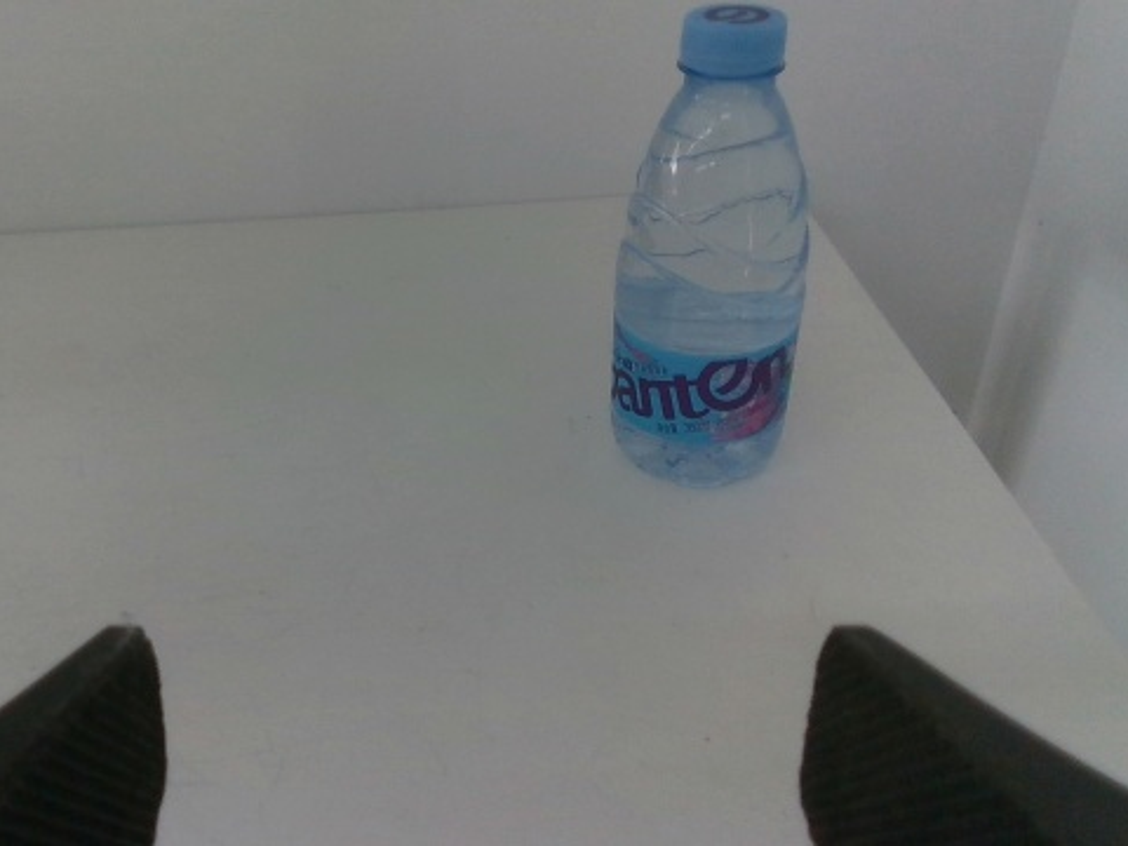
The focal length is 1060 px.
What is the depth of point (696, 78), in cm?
34.3
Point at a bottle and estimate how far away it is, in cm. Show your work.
Location: (713, 259)
Edge pixels: (626, 238), (806, 252)
Span in the image = sqrt((806 - 626)**2 + (252 - 238)**2) = 181 px
True span ~ 6.1 cm
Depth = focal length * true span / span in the image = 1060 * 6.1 / 181 = 35.7 cm
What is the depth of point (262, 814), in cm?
29.7
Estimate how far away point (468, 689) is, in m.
0.33
